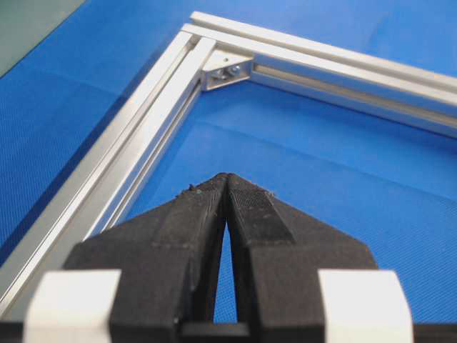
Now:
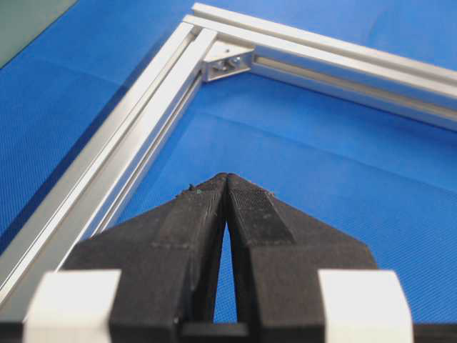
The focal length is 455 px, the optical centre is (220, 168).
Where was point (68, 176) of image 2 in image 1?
[68, 188]
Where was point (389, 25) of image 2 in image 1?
[388, 32]
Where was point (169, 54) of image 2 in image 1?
[168, 64]
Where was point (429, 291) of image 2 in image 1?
[432, 300]
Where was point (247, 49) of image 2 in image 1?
[246, 58]
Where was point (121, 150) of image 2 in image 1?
[121, 161]
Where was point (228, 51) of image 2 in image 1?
[227, 59]
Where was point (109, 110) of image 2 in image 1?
[109, 120]
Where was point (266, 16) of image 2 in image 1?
[265, 24]
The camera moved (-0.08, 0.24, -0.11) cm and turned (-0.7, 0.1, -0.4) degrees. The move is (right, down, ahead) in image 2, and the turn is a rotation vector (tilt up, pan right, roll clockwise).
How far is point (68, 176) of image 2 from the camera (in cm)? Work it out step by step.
Match in image 1: (68, 188)
Lens distortion: small
Without the rotation = (68, 188) rotated by (0.7, -0.1, 0.4) degrees = (67, 181)
Shift in y = 181 − 176 = 5 px, too small to triangulate
Estimated depth ≈ 24.1 cm
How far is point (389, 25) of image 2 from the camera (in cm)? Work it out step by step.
Match in image 1: (388, 32)
Lens distortion: small
Without the rotation = (388, 32) rotated by (0.7, -0.1, 0.4) degrees = (389, 27)
Shift in y = 27 − 25 = 2 px, too small to triangulate
Estimated depth ≈ 40.8 cm
